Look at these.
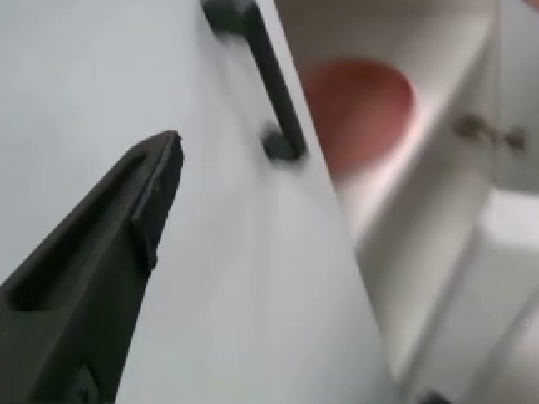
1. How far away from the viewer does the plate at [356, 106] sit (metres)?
0.533 metres
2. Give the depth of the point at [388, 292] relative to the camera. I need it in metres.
0.713 metres
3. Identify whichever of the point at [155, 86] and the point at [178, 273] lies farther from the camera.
the point at [178, 273]
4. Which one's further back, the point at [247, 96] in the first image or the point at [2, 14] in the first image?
the point at [247, 96] in the first image
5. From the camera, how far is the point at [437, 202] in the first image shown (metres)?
0.784 metres
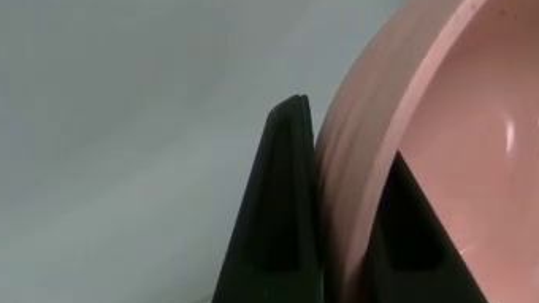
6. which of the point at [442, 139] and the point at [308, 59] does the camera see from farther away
the point at [308, 59]
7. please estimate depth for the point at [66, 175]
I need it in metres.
0.253 metres
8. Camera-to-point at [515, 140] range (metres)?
0.157 metres
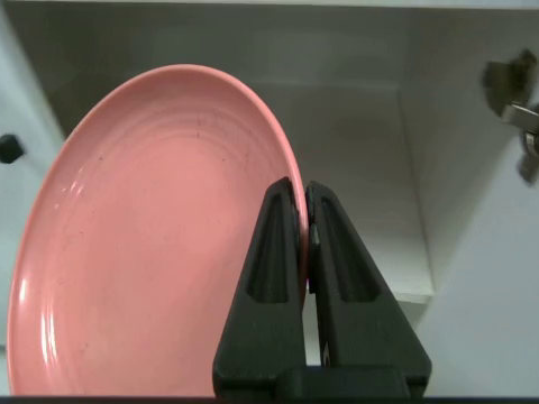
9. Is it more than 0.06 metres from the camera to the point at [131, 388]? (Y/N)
Y
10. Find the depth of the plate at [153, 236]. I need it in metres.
0.164 metres
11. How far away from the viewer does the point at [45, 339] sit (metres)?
0.172 metres
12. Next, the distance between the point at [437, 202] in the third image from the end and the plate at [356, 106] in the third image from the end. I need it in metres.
0.314 metres
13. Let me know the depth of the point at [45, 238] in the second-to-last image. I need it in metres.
0.286 metres
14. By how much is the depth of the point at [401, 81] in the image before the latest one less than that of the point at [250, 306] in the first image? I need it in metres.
0.243 metres
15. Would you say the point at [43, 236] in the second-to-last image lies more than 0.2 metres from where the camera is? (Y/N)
Y
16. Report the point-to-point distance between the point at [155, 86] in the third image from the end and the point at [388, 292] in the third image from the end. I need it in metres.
0.551 metres
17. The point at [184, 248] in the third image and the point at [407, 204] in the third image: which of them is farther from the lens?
the point at [407, 204] in the third image
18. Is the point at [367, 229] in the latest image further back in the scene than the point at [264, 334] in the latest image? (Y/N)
Y
